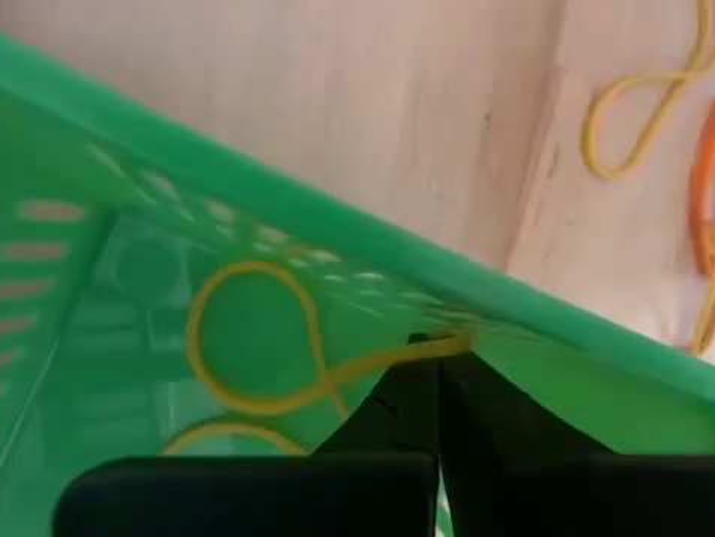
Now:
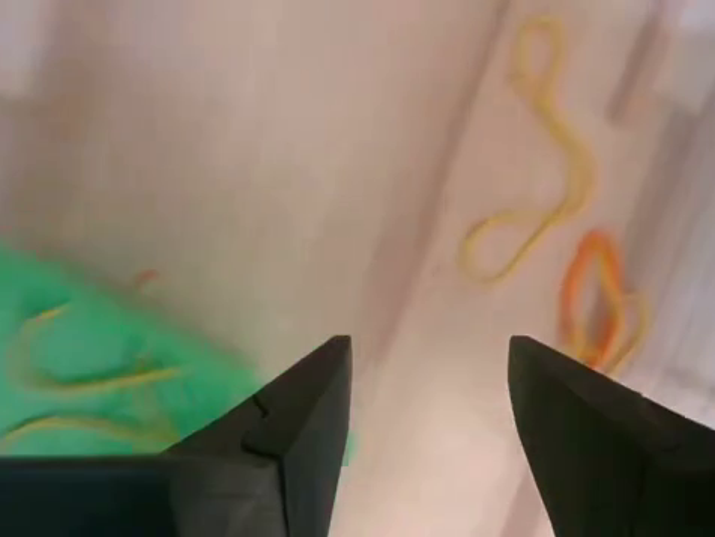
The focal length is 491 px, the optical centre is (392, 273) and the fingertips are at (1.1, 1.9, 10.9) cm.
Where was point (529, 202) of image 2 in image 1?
[657, 57]
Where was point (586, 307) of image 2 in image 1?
out of view
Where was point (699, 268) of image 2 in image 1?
out of view
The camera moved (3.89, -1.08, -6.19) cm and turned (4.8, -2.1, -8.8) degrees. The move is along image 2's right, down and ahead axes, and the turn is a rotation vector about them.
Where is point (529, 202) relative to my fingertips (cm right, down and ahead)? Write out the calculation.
Match in image 1: (657, 57)
Lens distortion: small
Without the rotation = (657, 57) rotated by (-4.8, 2.1, 8.8) degrees = (699, 144)
Parallax in x = 699 - 529 = 170 px
Pixels from centre = 699 - 392 = 307 px
Depth = (focal length × move right - pixels from centre × move ahead) / parallax = (491 × 3.89 - 307 × (-6.19)) / 170 = (1909.99 - (-1900.33)) / 170 = 3810.32 / 170 = 22.4 cm
Right of the camera = (x - centre x) × depth / focal length = (529 - 392) × 22.4 / 491 = 6.3 cm
Down from the camera = (y - centre y) × depth / focal length = (202 - 273) × 22.4 / 491 = -3.2 cm
Offset = (right, down, depth) - fingertips = (6.3, -3.2, 22.4) - (1.1, 1.9, 10.9) = (5.2, -5.1, 11.5) cm
Is that point where the fingertips would close? no
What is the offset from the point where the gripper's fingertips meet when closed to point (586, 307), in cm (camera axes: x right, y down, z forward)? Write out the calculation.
Match in image 1: out of view, so can't triangulate
Depth ≈ 25.4 cm
Right of the camera = (x - centre x) × depth / focal length = (586 - 392) × 25.4 / 491 = 10.0 cm
Down from the camera = (y - centre y) × depth / focal length = (307 - 273) × 25.4 / 491 = 1.8 cm
Offset = (right, down, depth) - fingertips = (10.0, 1.8, 25.4) - (1.1, 1.9, 10.9) = (8.9, -0.1, 14.5) cm
Is that point where the fingertips would close? no
